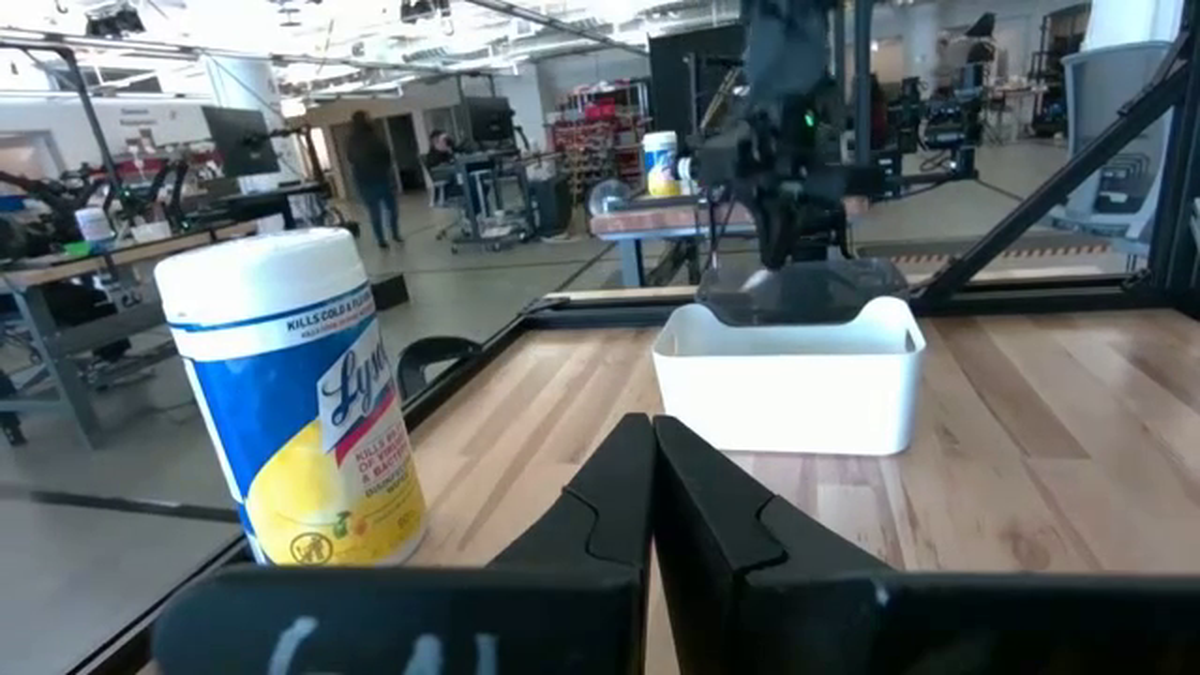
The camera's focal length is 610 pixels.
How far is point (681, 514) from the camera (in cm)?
8.1
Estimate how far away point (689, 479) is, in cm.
8.0
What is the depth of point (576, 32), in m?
4.575
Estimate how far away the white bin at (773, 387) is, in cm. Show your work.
True size ≈ 17.6 cm
Opposite edges: (659, 375), (919, 375)
Size in pixels = 919 - 659 = 260 px
Depth = focal length * true size / size in pixels = 610 * 17.6 / 260 = 41.3 cm
